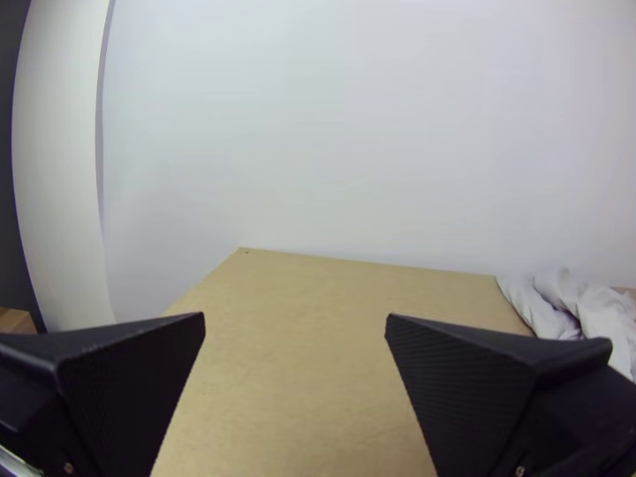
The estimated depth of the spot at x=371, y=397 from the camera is 24.8 centimeters.
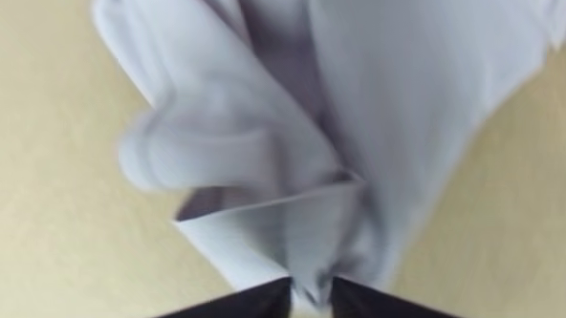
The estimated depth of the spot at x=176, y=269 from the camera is 18.5 centimeters.
